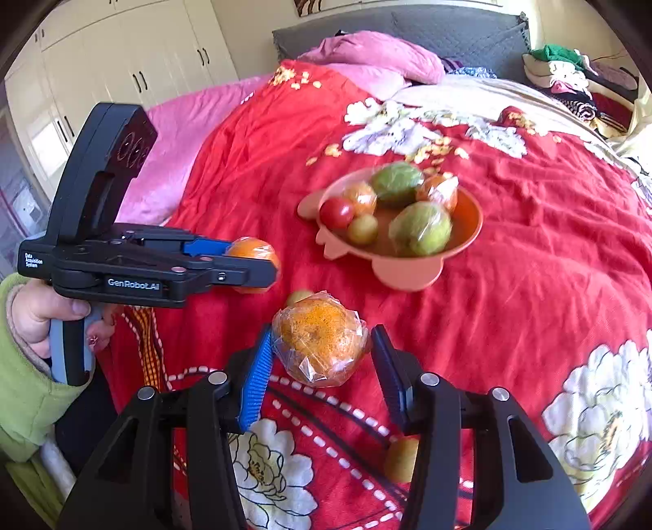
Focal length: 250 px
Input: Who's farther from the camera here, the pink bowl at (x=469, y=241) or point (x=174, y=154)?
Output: Point (x=174, y=154)
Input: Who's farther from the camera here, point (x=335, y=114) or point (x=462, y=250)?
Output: Point (x=335, y=114)
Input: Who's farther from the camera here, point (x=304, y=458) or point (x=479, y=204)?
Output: Point (x=479, y=204)
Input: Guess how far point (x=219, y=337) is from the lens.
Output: 17.9 centimetres
